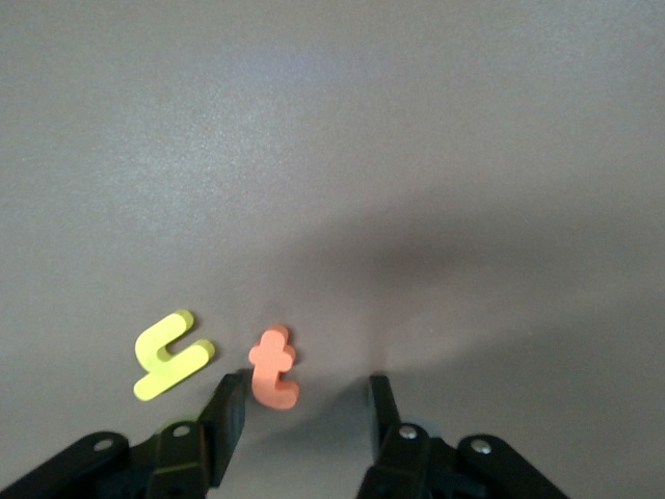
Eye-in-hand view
Please verify whether the lens is less than 64 mm from the surface at <546, 269>.
Answer:
No.
depth of the surface at <619, 205>
I need it in mm. Number only.
Answer:
148
Checking: how far is the surface at <547, 233> from my camera right now? I need it in mm. Number only.
Answer:
150
How far is the surface at <634, 384> from me, looking through this camera? I need it in mm. Number only.
Answer:
155
Guess how far the surface at <227, 261> is from the lens. I need it in mm. Number only.
Answer:
156
Looking at this photo, what's the depth of the surface at <112, 44>? I need it in mm. Number only.
Answer:
149
